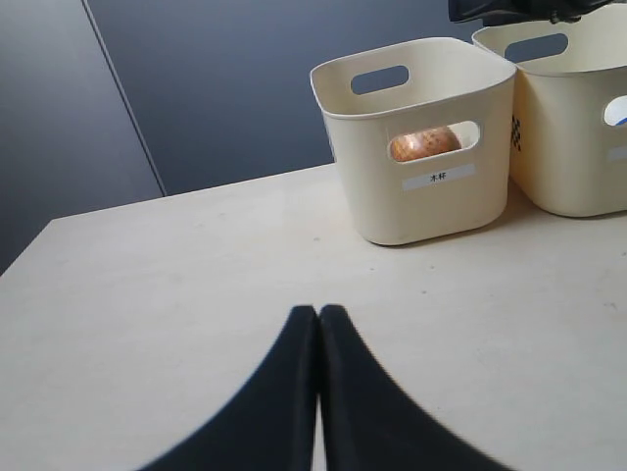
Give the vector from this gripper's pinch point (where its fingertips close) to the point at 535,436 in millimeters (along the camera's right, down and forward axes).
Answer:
(135, 104, 178)

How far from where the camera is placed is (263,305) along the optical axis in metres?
0.47

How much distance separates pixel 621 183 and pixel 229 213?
17.70 inches

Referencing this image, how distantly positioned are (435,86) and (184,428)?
19.52 inches

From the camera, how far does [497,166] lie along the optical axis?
1.572 feet

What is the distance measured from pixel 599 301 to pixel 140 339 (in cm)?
40.2

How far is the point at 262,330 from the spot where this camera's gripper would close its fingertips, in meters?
0.33

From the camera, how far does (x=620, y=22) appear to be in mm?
589

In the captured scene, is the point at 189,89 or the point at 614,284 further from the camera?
the point at 189,89

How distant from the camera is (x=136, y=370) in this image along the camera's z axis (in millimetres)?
426

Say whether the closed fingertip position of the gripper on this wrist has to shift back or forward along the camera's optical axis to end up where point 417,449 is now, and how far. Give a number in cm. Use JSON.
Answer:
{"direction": "back", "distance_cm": 5.8}

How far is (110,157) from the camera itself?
108.0 cm

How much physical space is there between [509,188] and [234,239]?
1.095 feet

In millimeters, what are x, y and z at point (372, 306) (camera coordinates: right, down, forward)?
(55, 84, 435)

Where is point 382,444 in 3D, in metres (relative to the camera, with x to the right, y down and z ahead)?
(0.009, 0.030, 0.063)

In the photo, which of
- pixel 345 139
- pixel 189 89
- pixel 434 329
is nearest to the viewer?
pixel 434 329

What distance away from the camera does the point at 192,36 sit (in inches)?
39.30

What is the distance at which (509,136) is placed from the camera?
0.48 meters

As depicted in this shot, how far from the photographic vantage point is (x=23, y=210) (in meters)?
1.09

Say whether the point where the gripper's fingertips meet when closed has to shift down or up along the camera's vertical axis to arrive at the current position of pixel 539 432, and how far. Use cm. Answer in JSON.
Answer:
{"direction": "down", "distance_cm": 10.2}

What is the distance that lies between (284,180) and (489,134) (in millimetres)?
330

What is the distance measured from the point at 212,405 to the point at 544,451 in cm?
23.1

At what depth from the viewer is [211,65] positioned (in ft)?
3.35

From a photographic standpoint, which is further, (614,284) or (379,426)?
(614,284)

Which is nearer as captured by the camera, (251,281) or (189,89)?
(251,281)

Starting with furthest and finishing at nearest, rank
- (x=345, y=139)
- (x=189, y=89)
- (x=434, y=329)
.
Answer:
(x=189, y=89) > (x=345, y=139) > (x=434, y=329)

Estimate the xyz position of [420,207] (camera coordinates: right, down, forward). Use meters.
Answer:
(0.109, -0.006, 0.482)
